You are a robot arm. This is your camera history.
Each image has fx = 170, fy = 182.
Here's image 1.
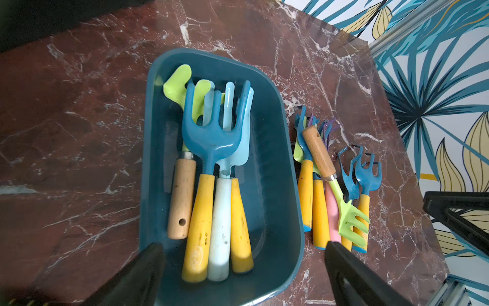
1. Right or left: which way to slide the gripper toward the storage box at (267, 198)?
Right
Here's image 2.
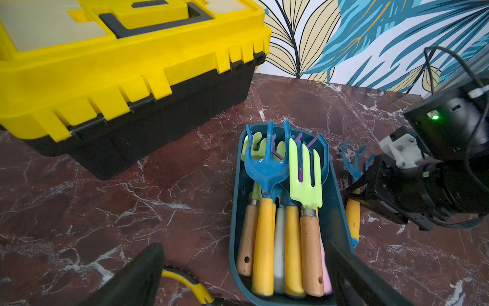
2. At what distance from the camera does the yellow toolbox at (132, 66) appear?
18.3 cm
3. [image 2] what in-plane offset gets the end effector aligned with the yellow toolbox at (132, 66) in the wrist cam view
Left 11.9 cm, up 8.2 cm
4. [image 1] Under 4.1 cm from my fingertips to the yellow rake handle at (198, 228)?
No
